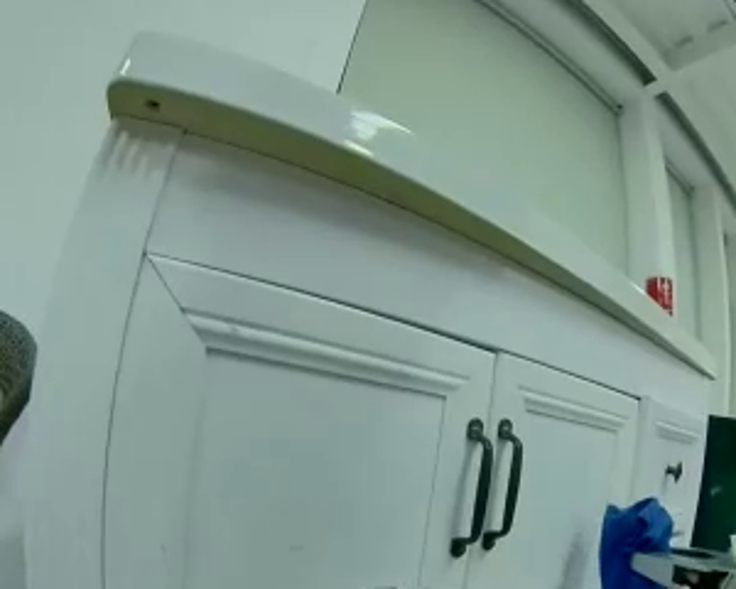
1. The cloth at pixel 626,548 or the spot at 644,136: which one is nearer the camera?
cloth at pixel 626,548
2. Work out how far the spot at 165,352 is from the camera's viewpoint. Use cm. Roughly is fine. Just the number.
21
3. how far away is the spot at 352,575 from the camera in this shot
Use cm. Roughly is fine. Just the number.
22
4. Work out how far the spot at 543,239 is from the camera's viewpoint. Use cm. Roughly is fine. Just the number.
35
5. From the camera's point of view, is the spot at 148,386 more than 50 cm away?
No
